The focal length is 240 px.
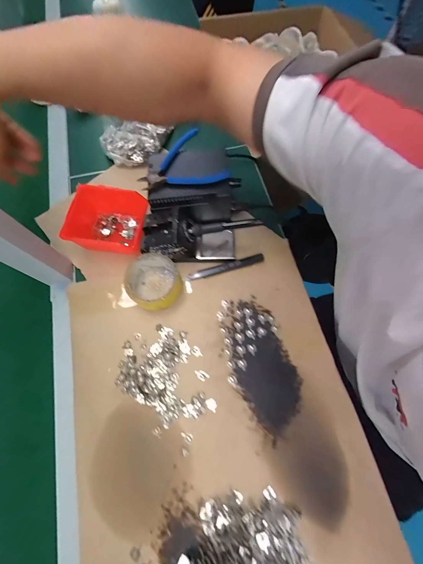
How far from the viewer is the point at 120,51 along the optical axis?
25.4cm

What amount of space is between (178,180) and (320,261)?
29.8 centimetres

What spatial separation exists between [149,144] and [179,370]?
18.21 inches

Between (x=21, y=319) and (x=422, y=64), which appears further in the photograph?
(x=21, y=319)

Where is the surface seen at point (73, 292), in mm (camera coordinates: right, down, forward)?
(-245, 19, 427)

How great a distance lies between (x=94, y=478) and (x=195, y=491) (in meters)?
0.142

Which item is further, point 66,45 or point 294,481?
point 294,481

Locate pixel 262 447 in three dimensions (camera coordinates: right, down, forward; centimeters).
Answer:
(7.3, 23.7, 34.6)

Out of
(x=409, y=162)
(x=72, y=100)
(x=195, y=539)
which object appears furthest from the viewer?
(x=195, y=539)

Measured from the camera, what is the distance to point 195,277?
1.425 feet

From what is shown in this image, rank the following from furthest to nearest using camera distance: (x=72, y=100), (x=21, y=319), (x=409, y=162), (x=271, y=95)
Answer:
1. (x=21, y=319)
2. (x=72, y=100)
3. (x=271, y=95)
4. (x=409, y=162)

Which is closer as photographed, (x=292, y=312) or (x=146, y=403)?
(x=146, y=403)

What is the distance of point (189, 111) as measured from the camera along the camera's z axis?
295mm

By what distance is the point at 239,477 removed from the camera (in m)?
0.335

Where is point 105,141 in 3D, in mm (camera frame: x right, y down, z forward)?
(-224, -299, 511)

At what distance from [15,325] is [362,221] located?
2.497 feet

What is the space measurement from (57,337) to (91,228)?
0.208 metres

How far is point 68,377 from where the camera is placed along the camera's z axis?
1.263 feet

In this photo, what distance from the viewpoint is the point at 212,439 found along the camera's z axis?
0.350 m

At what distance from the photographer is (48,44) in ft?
0.770

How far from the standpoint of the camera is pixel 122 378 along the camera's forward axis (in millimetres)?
378

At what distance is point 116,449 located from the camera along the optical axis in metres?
0.346

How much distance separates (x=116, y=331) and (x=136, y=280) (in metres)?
0.093
